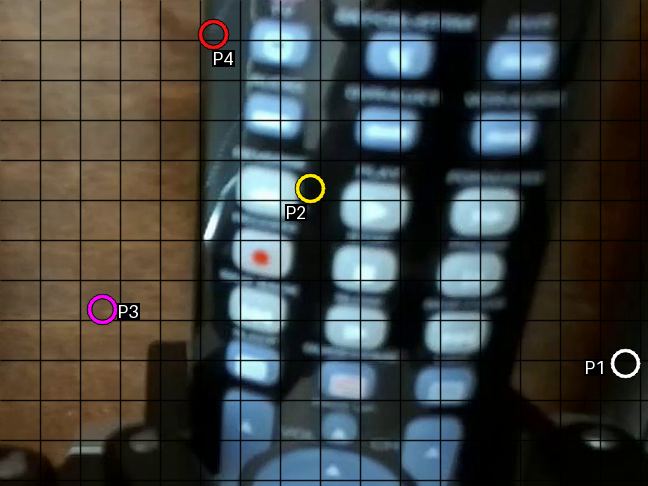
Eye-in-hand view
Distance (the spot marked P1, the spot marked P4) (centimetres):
11
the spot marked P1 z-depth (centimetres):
18
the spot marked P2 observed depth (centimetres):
12
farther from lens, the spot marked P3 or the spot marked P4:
spot marked P3
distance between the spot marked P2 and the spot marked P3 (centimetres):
9
